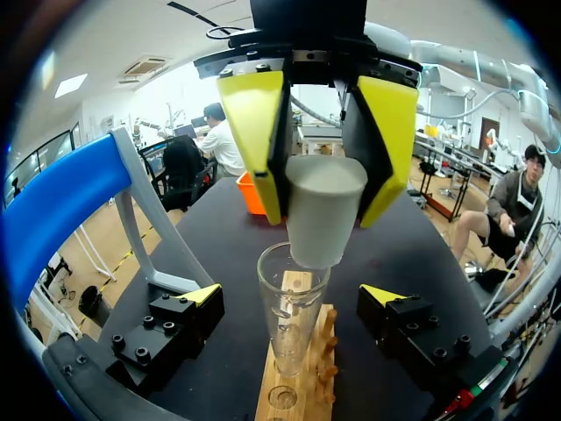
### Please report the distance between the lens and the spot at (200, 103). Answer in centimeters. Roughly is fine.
450cm

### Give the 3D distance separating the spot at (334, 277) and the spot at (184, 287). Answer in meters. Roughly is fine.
0.25m

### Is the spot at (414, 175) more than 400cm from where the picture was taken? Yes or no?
no

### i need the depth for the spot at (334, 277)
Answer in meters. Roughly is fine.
0.29m

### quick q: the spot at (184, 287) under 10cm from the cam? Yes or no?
no

